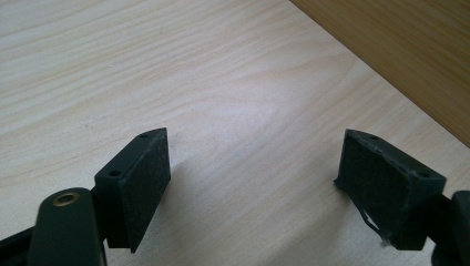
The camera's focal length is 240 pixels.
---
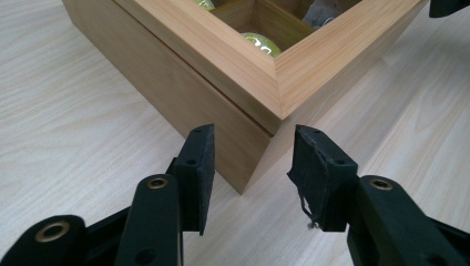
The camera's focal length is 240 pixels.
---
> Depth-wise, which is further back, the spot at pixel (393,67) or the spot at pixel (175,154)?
The spot at pixel (393,67).
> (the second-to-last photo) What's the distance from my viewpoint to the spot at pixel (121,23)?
153 millimeters.
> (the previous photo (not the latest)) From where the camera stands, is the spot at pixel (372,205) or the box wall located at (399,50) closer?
The spot at pixel (372,205).
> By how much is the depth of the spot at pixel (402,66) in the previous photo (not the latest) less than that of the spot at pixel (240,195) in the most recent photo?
43 millimeters.
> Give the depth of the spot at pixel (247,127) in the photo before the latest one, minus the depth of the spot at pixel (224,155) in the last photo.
-27 millimeters.
